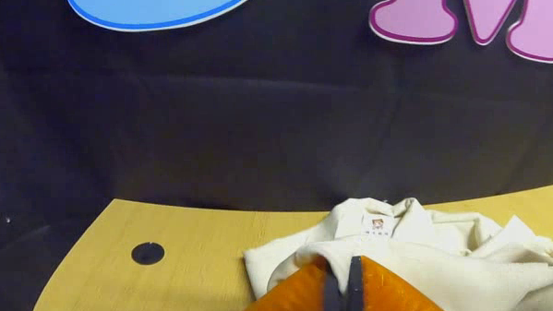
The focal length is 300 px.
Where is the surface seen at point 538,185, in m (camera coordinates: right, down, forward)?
(0.555, 0.096, 0.452)

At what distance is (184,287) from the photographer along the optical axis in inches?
13.64

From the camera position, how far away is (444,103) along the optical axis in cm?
34.6

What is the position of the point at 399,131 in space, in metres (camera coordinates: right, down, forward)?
(0.167, -0.036, 0.376)

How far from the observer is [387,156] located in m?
0.402

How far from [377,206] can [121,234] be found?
1.417ft

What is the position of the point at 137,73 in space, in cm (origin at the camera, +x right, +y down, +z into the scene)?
(-18.0, -10.7, 32.9)

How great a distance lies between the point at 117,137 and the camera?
1.287 feet

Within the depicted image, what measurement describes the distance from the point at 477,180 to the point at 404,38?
0.326 m

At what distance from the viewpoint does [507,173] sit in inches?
16.75

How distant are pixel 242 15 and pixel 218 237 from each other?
0.350 meters

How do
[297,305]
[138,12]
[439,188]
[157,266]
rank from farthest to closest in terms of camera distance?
[439,188], [157,266], [138,12], [297,305]

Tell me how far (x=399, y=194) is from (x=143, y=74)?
428mm

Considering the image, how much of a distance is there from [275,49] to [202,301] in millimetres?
355

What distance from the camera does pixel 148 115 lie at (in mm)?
366

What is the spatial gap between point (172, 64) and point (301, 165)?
23.1 centimetres

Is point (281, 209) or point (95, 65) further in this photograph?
point (281, 209)

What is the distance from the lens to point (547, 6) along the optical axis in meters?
0.241

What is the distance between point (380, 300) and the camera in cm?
9.4

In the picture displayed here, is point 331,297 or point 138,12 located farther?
point 138,12

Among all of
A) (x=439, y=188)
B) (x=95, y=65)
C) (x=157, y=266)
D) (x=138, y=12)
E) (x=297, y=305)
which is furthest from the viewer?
(x=439, y=188)

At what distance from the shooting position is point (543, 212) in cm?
39.6

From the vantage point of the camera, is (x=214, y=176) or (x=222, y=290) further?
(x=214, y=176)
